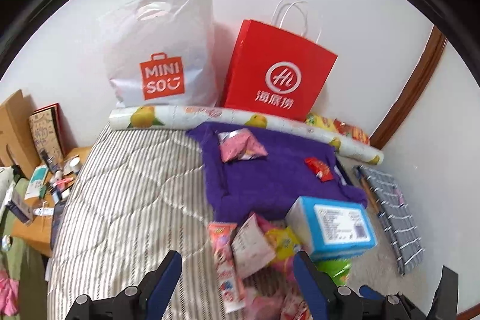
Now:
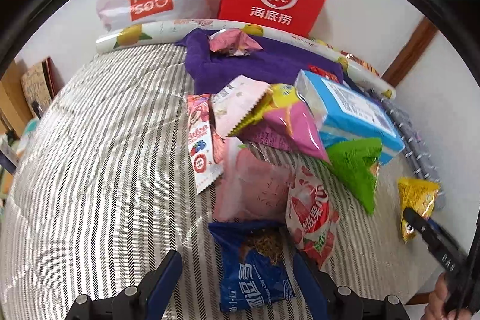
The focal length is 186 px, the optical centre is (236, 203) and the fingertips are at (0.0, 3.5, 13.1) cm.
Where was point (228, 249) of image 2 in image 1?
out of view
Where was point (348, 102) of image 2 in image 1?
[332, 227]
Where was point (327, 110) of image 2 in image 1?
[313, 247]
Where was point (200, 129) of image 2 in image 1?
[227, 272]
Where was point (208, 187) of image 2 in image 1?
[234, 311]
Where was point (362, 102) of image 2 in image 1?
[345, 215]
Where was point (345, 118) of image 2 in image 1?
[326, 249]
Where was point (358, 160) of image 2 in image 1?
[332, 276]
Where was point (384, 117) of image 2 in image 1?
[362, 222]
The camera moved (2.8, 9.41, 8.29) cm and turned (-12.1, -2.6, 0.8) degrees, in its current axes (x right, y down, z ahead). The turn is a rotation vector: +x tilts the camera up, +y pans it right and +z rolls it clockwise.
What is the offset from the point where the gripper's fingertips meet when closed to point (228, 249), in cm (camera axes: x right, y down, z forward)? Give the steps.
Match in image 1: out of view, so can't triangulate
Depth ≈ 12.0 cm
Right of the camera ≈ -0.6 cm
Down from the camera ≈ 3.1 cm
From the fingertips = (right, down, depth) - fingertips = (-0.6, 3.1, 12.0) - (0.0, 3.5, 13.1) = (-0.6, -0.4, -1.1) cm
Would closing now pinch that exact spot? yes
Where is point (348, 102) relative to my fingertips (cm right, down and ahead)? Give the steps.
Match in image 1: (332, 227)
Lens distortion: too large to triangulate
Depth ≈ 15.5 cm
Right of the camera ≈ 12.3 cm
Down from the camera ≈ -11.2 cm
From the fingertips = (right, down, depth) - fingertips = (12.3, -11.2, 15.5) - (0.0, 3.5, 13.1) = (12.3, -14.7, 2.4) cm
Would closing now pinch that exact spot? no
